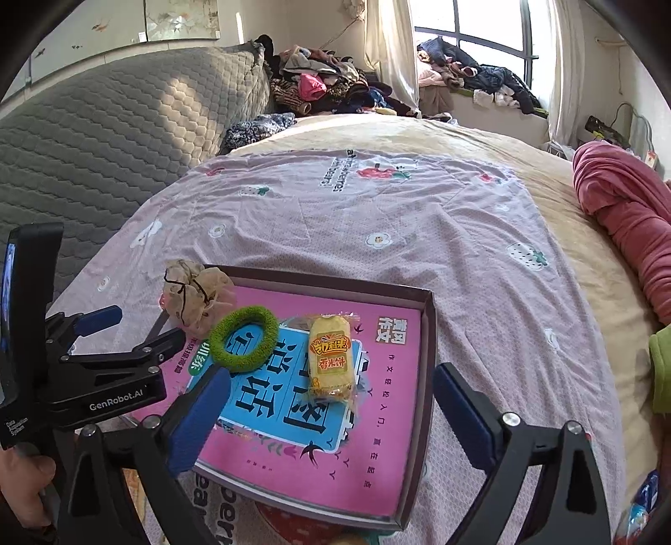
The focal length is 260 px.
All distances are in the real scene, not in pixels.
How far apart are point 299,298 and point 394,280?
114 mm

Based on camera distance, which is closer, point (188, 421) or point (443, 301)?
point (188, 421)

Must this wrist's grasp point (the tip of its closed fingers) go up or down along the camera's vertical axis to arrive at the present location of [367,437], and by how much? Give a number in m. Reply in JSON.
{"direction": "down", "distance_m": 0.085}

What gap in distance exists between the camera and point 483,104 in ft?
5.199

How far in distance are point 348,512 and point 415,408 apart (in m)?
0.108

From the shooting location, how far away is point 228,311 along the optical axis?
0.907ft

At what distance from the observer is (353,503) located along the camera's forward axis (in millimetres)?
153

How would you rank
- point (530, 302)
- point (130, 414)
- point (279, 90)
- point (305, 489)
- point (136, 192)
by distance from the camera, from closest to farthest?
point (305, 489)
point (130, 414)
point (530, 302)
point (136, 192)
point (279, 90)

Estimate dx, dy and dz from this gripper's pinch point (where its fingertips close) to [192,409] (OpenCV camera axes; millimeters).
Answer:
(-53, 6, -52)

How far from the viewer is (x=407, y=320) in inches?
10.41

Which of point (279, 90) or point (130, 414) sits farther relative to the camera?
point (279, 90)

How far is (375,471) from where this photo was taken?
0.558 ft

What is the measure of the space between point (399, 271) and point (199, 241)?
331 mm

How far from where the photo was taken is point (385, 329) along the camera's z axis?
26.1cm

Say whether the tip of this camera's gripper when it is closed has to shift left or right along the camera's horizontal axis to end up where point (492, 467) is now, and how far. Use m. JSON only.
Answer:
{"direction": "right", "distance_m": 0.050}

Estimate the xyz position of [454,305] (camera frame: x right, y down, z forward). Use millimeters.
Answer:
(138, 14, 270)

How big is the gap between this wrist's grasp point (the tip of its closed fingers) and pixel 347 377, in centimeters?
8.5

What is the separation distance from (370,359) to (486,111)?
8.676 ft

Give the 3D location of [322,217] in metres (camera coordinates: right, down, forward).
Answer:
(-0.017, -0.120, 0.396)

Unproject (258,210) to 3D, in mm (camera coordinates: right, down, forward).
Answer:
(-133, -148, 433)

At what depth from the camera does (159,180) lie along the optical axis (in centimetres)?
66.1

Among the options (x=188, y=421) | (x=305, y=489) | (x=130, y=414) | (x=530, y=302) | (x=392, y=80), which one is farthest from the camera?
(x=392, y=80)

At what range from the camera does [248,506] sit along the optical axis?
154 millimetres

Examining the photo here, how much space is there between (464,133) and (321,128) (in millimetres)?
628

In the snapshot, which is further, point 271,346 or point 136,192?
point 136,192

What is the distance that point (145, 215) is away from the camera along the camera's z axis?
1.625 ft

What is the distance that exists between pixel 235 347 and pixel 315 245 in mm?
178
